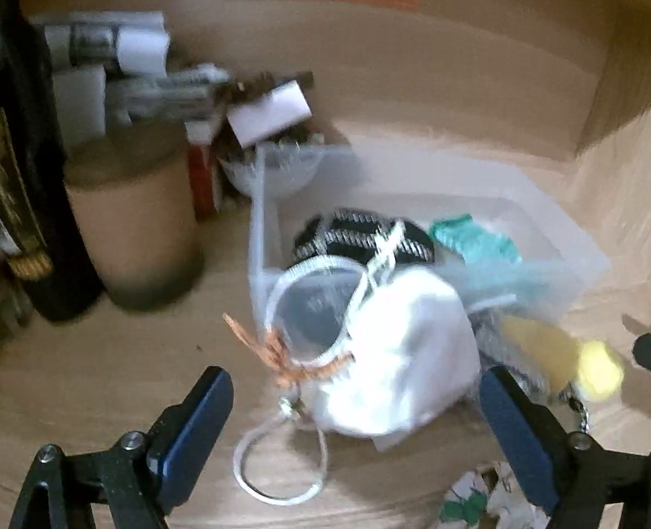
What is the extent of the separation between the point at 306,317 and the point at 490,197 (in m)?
0.24

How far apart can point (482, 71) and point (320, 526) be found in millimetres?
443

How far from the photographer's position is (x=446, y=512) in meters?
0.12

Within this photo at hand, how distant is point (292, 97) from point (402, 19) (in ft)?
0.51

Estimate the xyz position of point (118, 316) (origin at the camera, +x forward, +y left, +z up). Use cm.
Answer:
(20.4, 14.5, -3.4)

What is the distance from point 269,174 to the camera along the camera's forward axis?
258mm

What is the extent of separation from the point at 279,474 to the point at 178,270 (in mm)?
137

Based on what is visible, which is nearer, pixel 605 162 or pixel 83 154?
pixel 83 154

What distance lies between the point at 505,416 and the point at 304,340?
112 millimetres

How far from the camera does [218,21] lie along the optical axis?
25.9 centimetres

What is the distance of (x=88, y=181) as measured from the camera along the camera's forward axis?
0.14 m

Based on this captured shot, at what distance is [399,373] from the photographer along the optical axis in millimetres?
112

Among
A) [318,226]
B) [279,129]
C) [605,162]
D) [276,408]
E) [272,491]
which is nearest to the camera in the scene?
[272,491]

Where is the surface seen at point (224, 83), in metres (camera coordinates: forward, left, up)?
(0.222, 0.078, 0.136)

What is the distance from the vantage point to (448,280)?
154 millimetres

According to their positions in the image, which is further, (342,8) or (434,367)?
(342,8)

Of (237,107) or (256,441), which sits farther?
(237,107)

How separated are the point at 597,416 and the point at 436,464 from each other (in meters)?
0.13

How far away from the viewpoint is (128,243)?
172 mm

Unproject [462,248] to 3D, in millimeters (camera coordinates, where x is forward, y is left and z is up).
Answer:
(264, -113, 14)

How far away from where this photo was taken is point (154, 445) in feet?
0.21

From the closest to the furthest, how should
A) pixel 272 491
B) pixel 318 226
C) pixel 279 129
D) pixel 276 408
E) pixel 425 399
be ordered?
pixel 425 399 < pixel 272 491 < pixel 276 408 < pixel 318 226 < pixel 279 129

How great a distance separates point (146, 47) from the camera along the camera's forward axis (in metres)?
0.17
